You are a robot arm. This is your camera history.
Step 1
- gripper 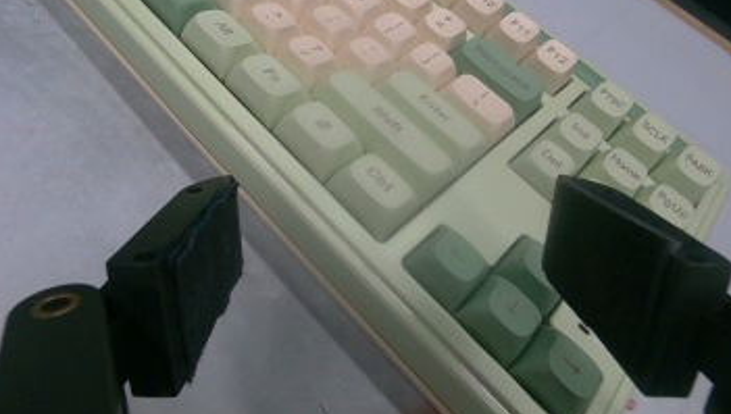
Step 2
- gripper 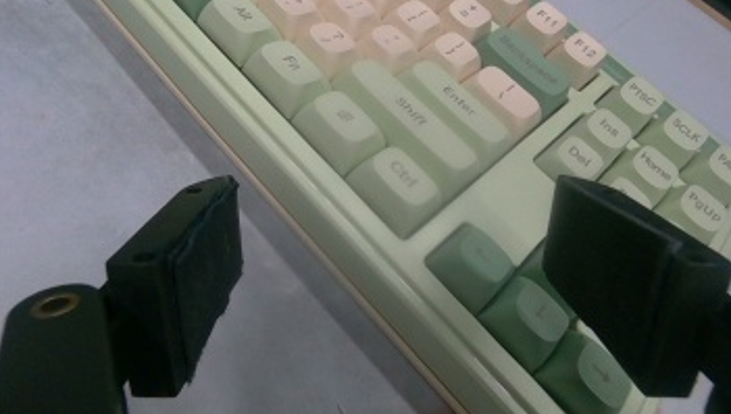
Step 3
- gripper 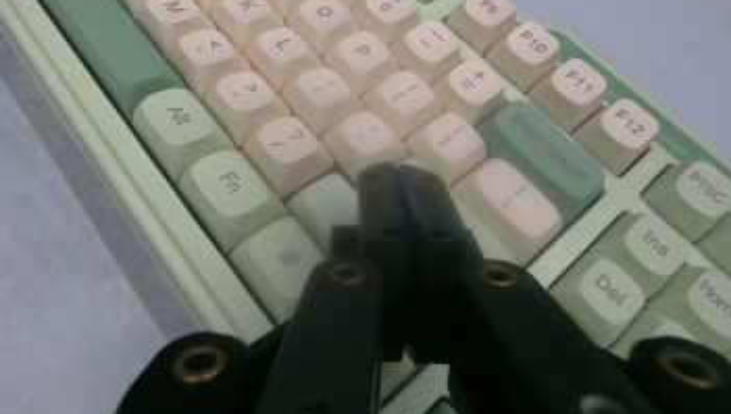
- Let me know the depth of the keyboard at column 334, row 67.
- The z-distance from the camera to the keyboard at column 334, row 67 is 5.3 in.
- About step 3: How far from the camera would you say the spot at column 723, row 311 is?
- The spot at column 723, row 311 appears at a camera distance of 4.4 in.
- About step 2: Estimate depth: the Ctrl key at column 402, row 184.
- The depth at the Ctrl key at column 402, row 184 is 4.7 in.
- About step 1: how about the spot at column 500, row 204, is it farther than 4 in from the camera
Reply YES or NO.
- YES
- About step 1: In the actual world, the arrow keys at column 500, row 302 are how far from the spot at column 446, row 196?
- The arrow keys at column 500, row 302 and the spot at column 446, row 196 sit about 1.4 in from each other.
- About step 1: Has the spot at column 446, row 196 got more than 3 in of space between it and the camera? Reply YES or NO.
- YES
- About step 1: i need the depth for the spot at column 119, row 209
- From where the picture was taken, the spot at column 119, row 209 is about 5.0 in away.
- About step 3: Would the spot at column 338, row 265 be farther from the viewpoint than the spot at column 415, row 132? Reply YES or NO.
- NO
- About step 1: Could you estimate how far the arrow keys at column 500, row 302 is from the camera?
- The estimated depth of the arrow keys at column 500, row 302 from the camera is 4.6 in.
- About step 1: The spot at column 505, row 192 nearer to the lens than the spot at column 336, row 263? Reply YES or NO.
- NO
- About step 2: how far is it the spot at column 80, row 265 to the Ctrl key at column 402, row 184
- From the spot at column 80, row 265 to the Ctrl key at column 402, row 184 it is 3.3 in.
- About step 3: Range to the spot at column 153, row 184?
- The distance between the camera and the spot at column 153, row 184 comes out to 4.3 in.
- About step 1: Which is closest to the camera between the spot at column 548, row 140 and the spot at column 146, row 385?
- From the camera's viewpoint, the closer of the spot at column 548, row 140 and the spot at column 146, row 385 is the spot at column 146, row 385.
